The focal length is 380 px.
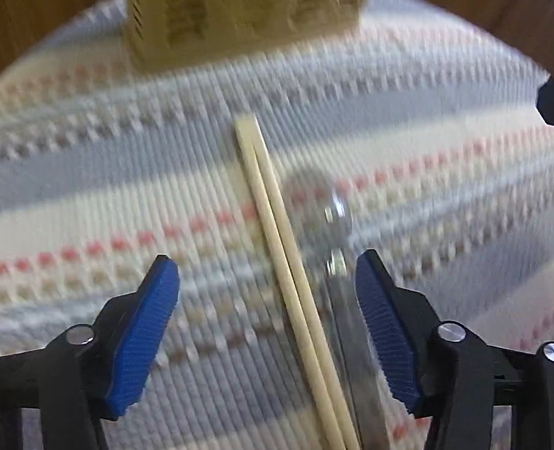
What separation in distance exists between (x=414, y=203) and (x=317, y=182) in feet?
0.188

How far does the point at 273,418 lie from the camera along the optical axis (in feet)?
0.459

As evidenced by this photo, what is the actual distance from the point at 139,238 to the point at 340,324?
0.322 ft

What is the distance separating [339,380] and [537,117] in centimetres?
28.5

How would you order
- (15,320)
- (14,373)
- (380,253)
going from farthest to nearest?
(380,253) → (15,320) → (14,373)

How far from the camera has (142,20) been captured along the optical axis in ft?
0.580

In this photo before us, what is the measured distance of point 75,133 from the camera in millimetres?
182

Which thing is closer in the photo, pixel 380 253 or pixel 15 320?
pixel 15 320

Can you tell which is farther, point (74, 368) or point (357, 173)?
point (357, 173)

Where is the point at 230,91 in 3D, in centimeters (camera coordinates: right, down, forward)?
(-2.8, -8.0, 21.3)

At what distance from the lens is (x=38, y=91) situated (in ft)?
0.621

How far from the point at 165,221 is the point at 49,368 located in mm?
110

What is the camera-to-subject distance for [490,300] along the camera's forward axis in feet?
0.589

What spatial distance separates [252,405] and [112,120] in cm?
16.2

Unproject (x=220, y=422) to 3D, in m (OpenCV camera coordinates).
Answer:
(-0.022, 0.081, 0.136)

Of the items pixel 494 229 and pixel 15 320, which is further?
pixel 494 229

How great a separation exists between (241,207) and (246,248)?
21mm

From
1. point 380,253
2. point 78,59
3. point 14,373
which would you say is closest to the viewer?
point 14,373

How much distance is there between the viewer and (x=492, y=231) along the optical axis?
0.200 metres

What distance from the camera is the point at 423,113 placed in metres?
0.235

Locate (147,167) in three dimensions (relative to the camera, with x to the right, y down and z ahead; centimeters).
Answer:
(-6.6, -2.8, 18.1)

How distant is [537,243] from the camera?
0.203 meters

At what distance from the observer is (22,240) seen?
0.494 ft
